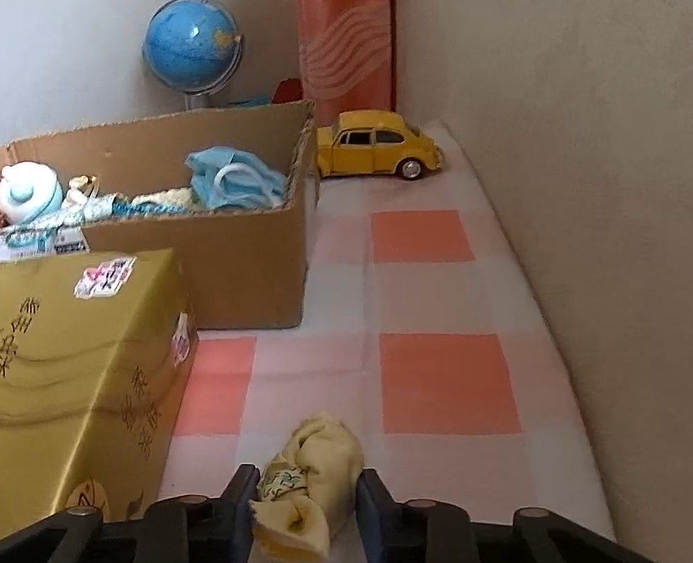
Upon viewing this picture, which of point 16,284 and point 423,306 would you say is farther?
point 423,306

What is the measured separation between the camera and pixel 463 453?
0.179 meters

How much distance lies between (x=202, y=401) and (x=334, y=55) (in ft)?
2.219

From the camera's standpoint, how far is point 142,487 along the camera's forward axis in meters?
0.151

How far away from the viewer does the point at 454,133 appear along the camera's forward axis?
1.453 feet

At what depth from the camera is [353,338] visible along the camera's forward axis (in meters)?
0.230

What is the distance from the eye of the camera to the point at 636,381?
162 mm

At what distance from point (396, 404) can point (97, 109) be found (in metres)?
1.260

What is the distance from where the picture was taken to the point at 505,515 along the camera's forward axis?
0.518 feet

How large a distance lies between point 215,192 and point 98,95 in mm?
1137

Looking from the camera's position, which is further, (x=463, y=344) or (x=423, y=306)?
(x=423, y=306)

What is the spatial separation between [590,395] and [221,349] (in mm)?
164

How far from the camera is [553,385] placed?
205mm

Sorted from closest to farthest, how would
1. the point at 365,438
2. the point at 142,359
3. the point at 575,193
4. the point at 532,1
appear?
the point at 142,359
the point at 365,438
the point at 575,193
the point at 532,1

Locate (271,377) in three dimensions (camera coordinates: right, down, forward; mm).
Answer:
(-32, 40, 213)

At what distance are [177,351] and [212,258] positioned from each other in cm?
4.1

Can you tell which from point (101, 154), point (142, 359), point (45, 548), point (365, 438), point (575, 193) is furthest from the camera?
point (101, 154)

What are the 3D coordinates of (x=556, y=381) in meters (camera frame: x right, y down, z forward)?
(0.092, 0.041, 0.207)

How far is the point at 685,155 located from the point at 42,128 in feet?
4.673

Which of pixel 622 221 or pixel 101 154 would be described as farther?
pixel 101 154

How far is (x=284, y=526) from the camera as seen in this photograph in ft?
0.370

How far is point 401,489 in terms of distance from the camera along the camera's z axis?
167 millimetres

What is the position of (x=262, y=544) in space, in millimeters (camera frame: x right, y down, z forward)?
(-21, 66, 116)
